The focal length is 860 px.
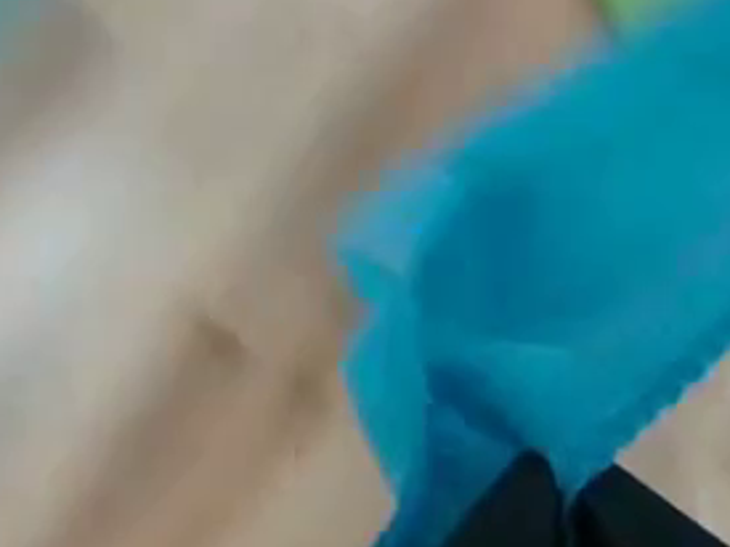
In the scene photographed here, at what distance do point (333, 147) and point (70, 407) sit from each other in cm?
17.6

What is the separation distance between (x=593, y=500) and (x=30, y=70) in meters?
0.397

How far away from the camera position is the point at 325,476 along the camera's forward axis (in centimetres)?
42.3

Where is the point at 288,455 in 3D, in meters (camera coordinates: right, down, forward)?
(-0.036, 0.089, 0.422)

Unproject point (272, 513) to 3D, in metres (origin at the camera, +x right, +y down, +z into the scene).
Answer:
(-0.044, 0.117, 0.417)

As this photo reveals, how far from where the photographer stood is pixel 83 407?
1.337ft

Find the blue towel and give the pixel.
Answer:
(473, 428)

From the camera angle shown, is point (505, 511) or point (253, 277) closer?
point (505, 511)

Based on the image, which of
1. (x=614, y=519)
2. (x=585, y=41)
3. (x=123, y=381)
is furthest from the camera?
(x=585, y=41)

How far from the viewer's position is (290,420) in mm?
424

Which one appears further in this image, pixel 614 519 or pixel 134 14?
pixel 134 14

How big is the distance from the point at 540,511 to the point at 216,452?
0.351m

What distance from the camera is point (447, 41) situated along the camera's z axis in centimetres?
46.4

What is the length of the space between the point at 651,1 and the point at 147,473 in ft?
1.211

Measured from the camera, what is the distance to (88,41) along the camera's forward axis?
0.429 metres

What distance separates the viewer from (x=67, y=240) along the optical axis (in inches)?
16.37

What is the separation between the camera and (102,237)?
419 mm

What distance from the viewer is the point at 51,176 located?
0.418 metres
